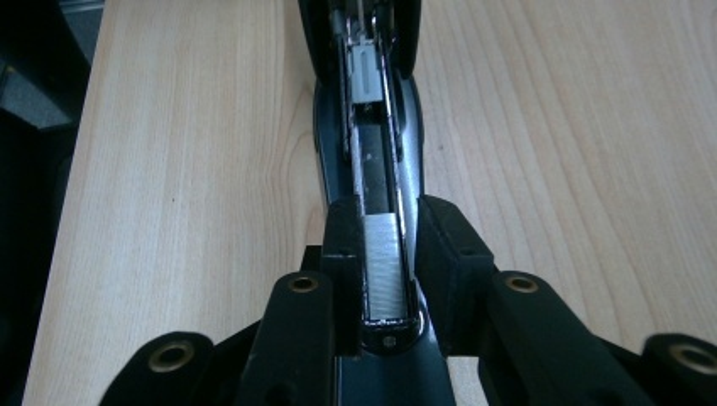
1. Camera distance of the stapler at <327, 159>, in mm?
168 mm.
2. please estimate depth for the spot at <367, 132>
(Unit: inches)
5.8 in.
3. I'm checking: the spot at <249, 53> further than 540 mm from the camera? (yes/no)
No.
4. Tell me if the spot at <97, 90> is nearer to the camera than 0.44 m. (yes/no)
Yes.
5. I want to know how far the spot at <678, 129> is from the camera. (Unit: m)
0.180 m.
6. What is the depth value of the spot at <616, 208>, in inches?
6.6 in.
